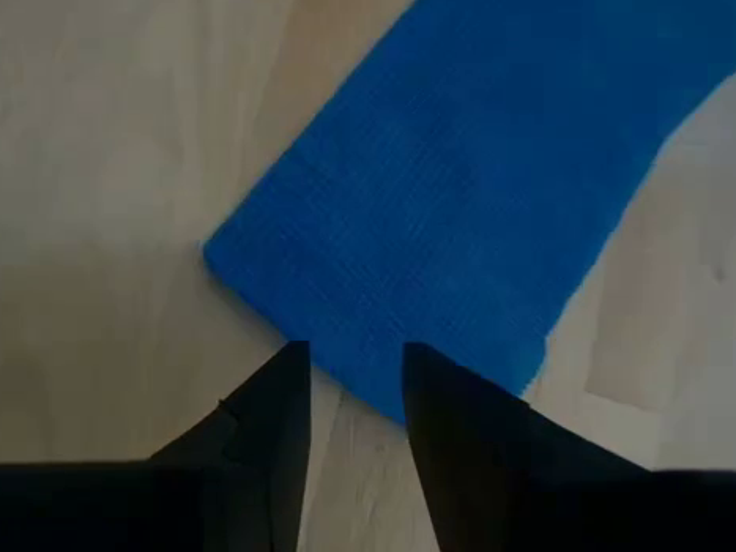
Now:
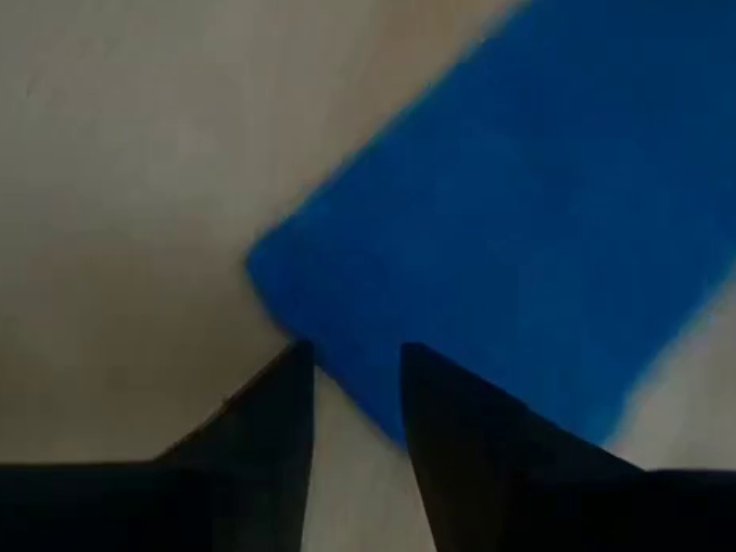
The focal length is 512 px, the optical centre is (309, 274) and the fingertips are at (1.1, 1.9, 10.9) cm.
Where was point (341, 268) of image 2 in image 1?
[285, 253]
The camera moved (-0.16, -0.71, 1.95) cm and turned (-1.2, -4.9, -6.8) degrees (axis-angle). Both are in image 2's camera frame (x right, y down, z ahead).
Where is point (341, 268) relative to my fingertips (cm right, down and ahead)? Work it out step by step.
Same point in image 1: (285, 253)
Lens distortion: small
Without the rotation = (285, 253) rotated by (1.2, 4.9, 6.8) degrees = (332, 242)
Parallax in y = 242 - 268 = -26 px
Pixels from centre = 242 - 274 = -32 px
Depth = (focal length · move down - pixels from centre · move ahead) / parallax = (512 · (-0.71) - (-32) · 1.95) / (-26) = (-363.52 - (-62.4)) / (-26) = -301.12 / (-26) = 11.6 cm
Right of the camera = (x - centre x) · depth / focal length = (341 - 309) · 11.6 / 512 = 0.7 cm
Down from the camera = (y - centre y) · depth / focal length = (268 - 274) · 11.6 / 512 = -0.1 cm
Offset = (right, down, depth) - fingertips = (0.7, -0.1, 11.6) - (1.1, 1.9, 10.9) = (-0.4, -2.0, 0.7) cm
Between the fingers? maybe
